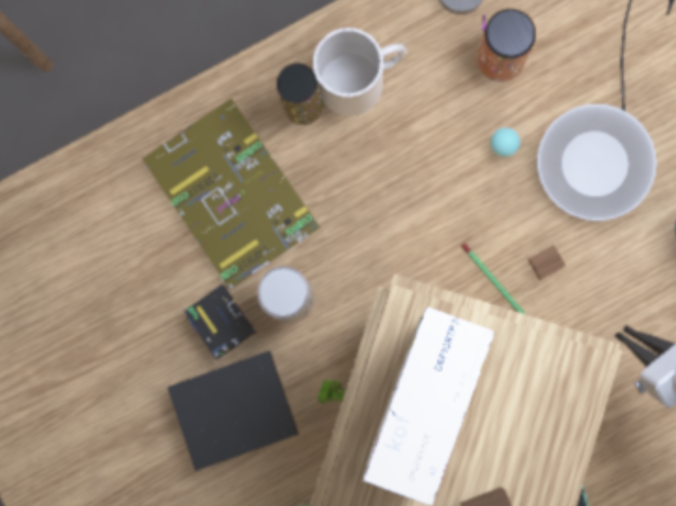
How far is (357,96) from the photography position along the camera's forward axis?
1.495 m

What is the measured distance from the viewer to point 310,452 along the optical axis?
1.552 metres

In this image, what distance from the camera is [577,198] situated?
1567 mm

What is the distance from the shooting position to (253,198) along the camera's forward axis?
158.4 centimetres

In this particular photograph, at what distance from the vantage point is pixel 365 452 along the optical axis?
1163mm

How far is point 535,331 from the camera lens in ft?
3.837

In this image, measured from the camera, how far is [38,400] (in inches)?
61.97

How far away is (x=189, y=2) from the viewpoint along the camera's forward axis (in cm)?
239.4

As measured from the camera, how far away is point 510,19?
4.864ft
